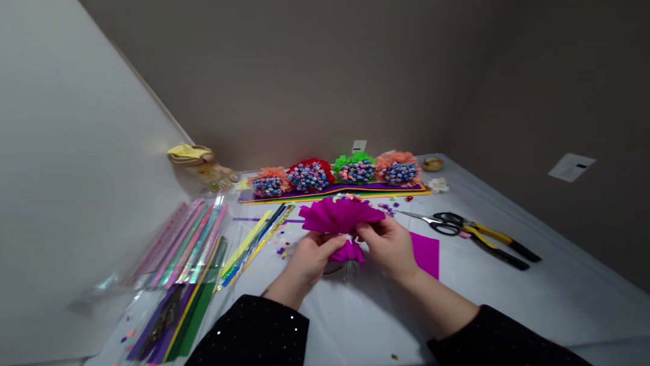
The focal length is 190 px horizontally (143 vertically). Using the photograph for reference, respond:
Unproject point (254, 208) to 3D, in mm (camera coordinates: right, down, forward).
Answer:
(-185, 88, 486)

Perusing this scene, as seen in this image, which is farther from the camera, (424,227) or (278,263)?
(424,227)

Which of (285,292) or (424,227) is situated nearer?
(285,292)

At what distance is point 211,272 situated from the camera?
0.351m

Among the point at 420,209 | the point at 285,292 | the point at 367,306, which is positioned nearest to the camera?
the point at 285,292

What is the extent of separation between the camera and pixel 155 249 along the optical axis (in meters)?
0.390

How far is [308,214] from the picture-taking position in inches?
11.14

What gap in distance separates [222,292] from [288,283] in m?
0.162

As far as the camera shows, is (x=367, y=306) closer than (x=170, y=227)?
Yes

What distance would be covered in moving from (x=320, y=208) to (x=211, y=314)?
0.297 metres

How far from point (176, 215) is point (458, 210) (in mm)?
677

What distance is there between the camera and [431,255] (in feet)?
1.156

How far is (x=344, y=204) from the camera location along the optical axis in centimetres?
27.0

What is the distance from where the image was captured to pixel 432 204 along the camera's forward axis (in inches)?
18.11

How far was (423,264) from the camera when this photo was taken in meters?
0.339

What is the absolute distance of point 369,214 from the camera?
26.5cm

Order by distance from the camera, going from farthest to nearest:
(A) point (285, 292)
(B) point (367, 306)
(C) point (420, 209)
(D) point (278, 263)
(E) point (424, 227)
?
(C) point (420, 209) → (E) point (424, 227) → (D) point (278, 263) → (B) point (367, 306) → (A) point (285, 292)

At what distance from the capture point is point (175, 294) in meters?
0.313

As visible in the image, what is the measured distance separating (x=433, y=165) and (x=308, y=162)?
36.5 cm

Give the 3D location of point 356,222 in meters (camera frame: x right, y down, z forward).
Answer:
(0.045, 0.076, 0.270)

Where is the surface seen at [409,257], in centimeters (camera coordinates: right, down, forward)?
(11.6, 13.6, 25.8)

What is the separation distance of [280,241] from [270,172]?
0.228 m

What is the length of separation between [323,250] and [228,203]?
33.8cm
